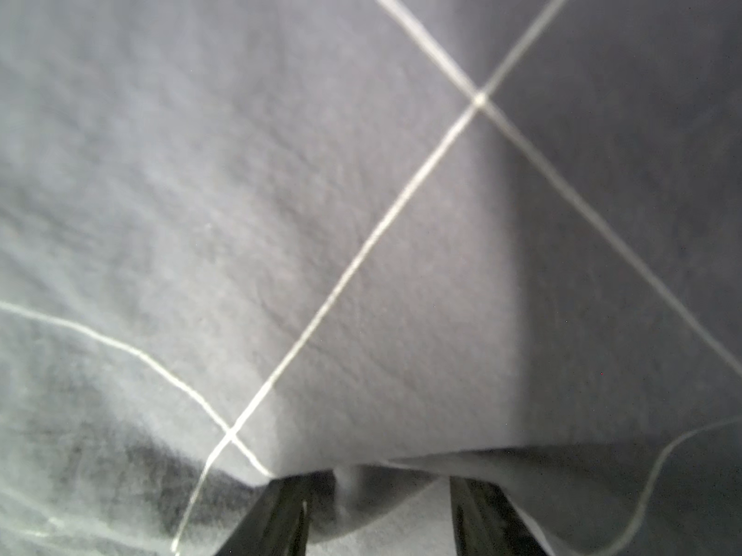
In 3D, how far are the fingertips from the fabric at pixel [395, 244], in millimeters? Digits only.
69
